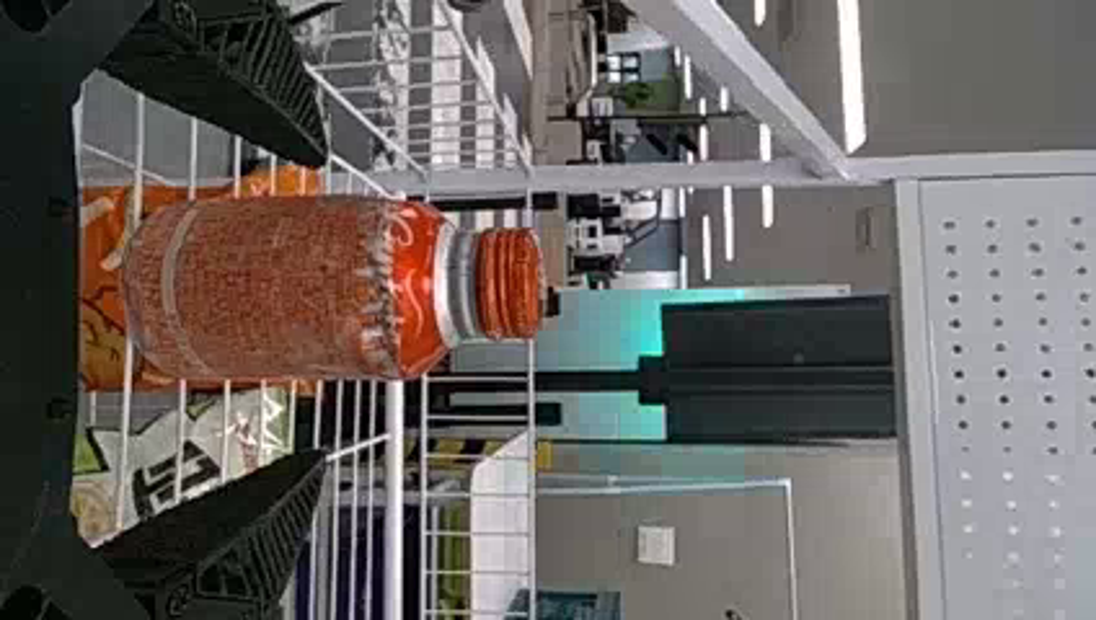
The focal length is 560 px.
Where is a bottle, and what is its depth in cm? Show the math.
Position in the image: (329, 288)
Endpoints: (125, 288), (541, 288)
Apparent size = 541 − 125 = 416 px
Physical size ≈ 12.9 cm
Depth = focal length × physical size / apparent size = 560 × 12.9 / 416 = 17.4 cm
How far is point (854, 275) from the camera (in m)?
4.96
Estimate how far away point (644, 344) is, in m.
2.03
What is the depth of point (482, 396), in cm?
200.7
